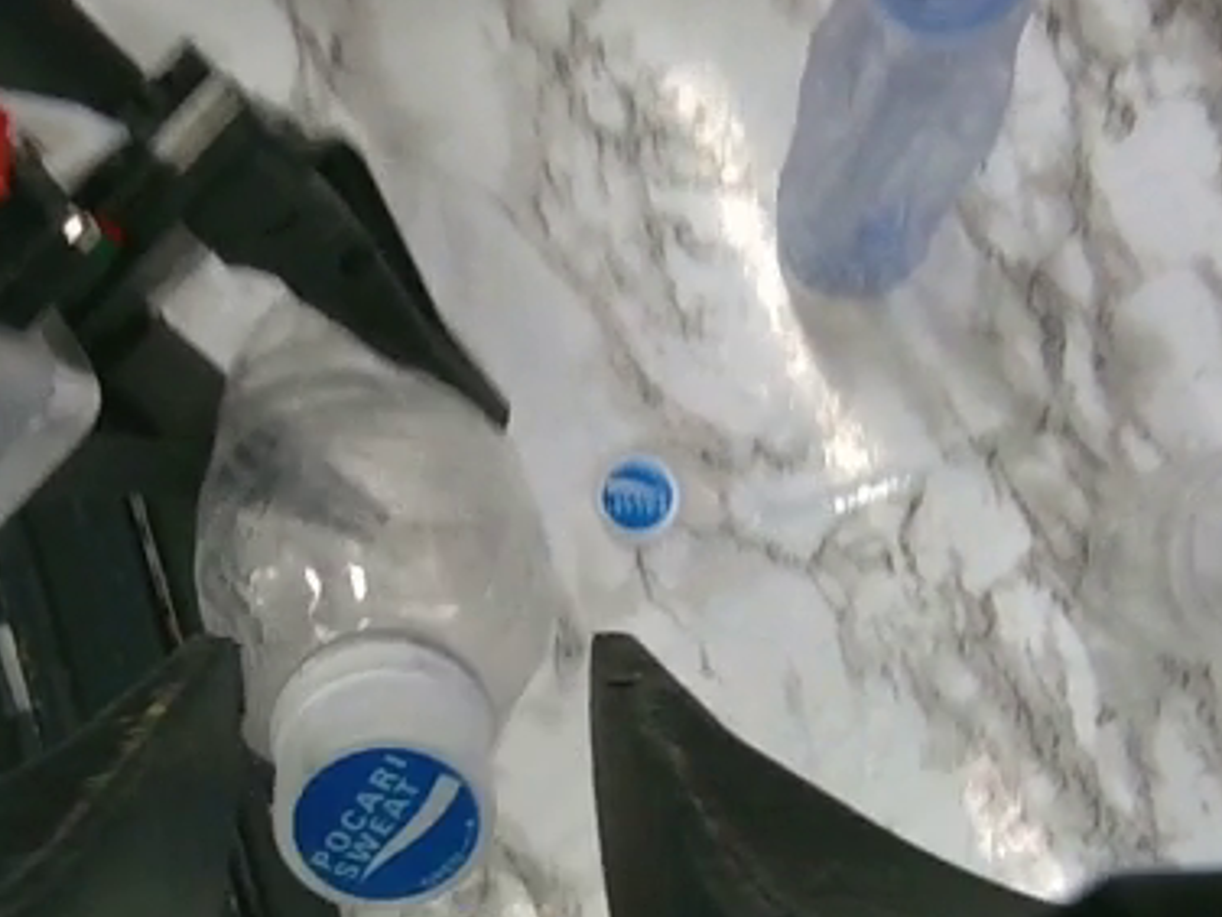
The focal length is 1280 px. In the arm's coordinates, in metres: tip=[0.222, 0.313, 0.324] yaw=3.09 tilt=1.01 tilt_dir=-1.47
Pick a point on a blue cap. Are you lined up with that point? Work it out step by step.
Blue cap: at (385, 821)
Spot straight below the gripper: (460, 660)
Gap right in the picture: about -0.009 m
Gap up in the picture: about -0.020 m
Picture right, in the arm's axes = (cos(yaw), sin(yaw)) = (cos(3.09), sin(3.09)) = (-0.999, 0.052)
Picture up, in the arm's axes = (-sin(yaw), cos(yaw)) = (-0.052, -0.999)
Move = gap right * picture right + gap up * picture up = -0.009 * (-0.999, 0.052) + (-0.020) * (-0.052, -0.999) = (0.010, 0.020) m
Goal = tip + move = (0.222, 0.313) + (0.010, 0.020) = (0.232, 0.333) m
Length of the move = sqrt(0.010^2 + 0.020^2) = 0.022 m
Lined up (within 0.02 m)? 0.022 >= 0.02, so no
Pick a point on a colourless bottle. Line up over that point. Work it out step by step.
Colourless bottle: at (368, 538)
Spot straight below the gripper: (460, 660)
Gap right in the picture: about -0.018 m
Gap up in the picture: about 0.018 m
Picture right, in the arm's axes = (cos(yaw), sin(yaw)) = (cos(3.09), sin(3.09)) = (-0.999, 0.052)
Picture up, in the arm's axes = (-sin(yaw), cos(yaw)) = (-0.052, -0.999)
Move = gap right * picture right + gap up * picture up = -0.018 * (-0.999, 0.052) + 0.018 * (-0.052, -0.999) = (0.017, -0.019) m
Goal = tip + move = (0.222, 0.313) + (0.017, -0.019) = (0.239, 0.294) m
Length of the move = sqrt(0.017^2 + (-0.019)^2) = 0.025 m
Lined up to begin with (within 0.02 m)? 0.025 >= 0.02, so no
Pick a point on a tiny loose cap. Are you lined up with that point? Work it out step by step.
Tiny loose cap: at (638, 492)
Spot straight below the gripper: (460, 660)
Gap right in the picture: about -0.004 m
Gap up in the picture: about 0.056 m
Picture right, in the arm's axes = (cos(yaw), sin(yaw)) = (cos(3.09), sin(3.09)) = (-0.999, 0.052)
Picture up, in the arm's axes = (-sin(yaw), cos(yaw)) = (-0.052, -0.999)
Move = gap right * picture right + gap up * picture up = -0.004 * (-0.999, 0.052) + 0.056 * (-0.052, -0.999) = (0.001, -0.056) m
Goal = tip + move = (0.222, 0.313) + (0.001, -0.056) = (0.223, 0.257) m
Length of the move = sqrt(0.001^2 + (-0.056)^2) = 0.056 m
Lined up (within 0.02 m)? 0.056 >= 0.02, so no
